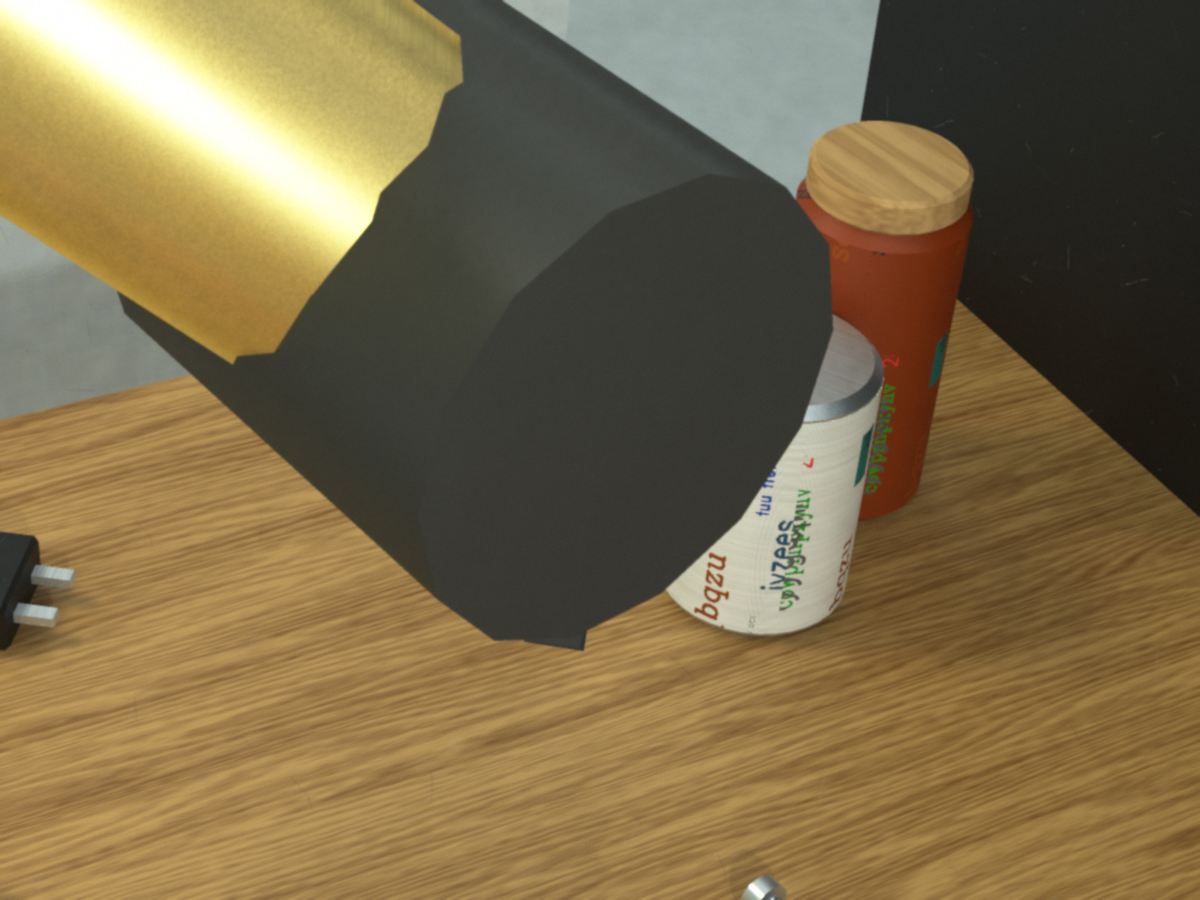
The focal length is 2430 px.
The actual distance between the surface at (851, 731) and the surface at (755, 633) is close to 0.06 m.
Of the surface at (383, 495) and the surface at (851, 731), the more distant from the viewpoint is the surface at (851, 731).
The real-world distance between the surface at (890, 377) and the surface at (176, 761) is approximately 0.31 m.
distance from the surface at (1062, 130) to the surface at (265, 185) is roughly 0.73 m
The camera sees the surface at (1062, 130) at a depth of 1.03 m.
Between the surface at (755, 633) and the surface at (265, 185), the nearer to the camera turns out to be the surface at (265, 185).
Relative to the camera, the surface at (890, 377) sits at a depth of 0.94 m.
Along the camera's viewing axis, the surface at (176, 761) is 0.85 m out.
